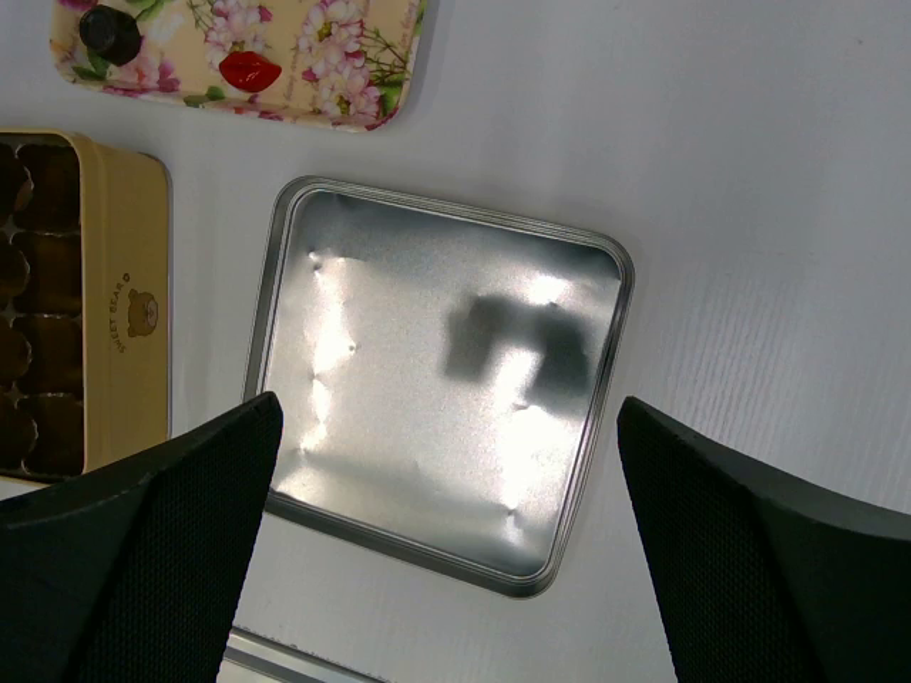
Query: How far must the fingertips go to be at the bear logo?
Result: 0.232 m.
